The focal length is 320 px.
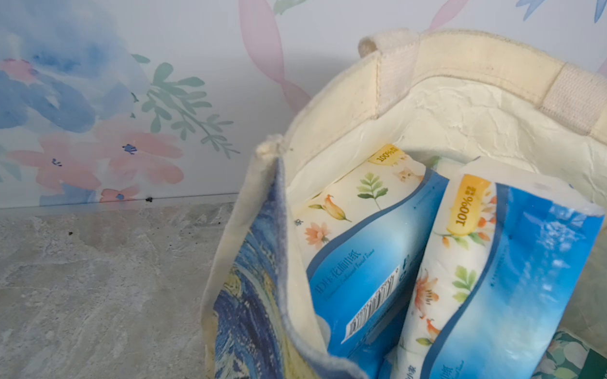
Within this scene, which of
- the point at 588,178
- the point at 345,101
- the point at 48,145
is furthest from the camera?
the point at 48,145

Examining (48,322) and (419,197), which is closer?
(419,197)

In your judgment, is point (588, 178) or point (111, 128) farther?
point (111, 128)

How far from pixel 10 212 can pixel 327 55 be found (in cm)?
35.4

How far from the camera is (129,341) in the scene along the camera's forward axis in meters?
0.319

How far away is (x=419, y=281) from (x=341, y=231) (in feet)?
0.167

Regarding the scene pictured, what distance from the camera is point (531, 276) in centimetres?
14.2

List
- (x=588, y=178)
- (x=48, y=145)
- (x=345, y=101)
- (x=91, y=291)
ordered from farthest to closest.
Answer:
(x=48, y=145)
(x=91, y=291)
(x=588, y=178)
(x=345, y=101)

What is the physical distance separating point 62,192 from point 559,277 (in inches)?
18.34

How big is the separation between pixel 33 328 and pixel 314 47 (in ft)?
1.150

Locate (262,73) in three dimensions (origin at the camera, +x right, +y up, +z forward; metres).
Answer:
(-0.038, 0.111, 0.360)

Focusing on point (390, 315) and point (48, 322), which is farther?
point (48, 322)

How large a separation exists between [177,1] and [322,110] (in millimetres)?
205

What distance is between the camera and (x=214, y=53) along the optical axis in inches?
13.26

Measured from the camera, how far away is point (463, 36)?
0.653ft

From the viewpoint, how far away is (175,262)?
373 millimetres

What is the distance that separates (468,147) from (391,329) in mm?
141

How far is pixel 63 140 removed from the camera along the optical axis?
36.6 centimetres

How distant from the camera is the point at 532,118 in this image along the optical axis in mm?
212

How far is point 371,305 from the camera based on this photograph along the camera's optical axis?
6.60 inches

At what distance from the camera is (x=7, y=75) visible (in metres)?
0.316

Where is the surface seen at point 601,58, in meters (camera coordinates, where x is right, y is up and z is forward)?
(0.470, 0.195, 0.452)

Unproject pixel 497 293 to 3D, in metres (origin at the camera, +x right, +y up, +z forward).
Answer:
(0.098, -0.049, 0.147)
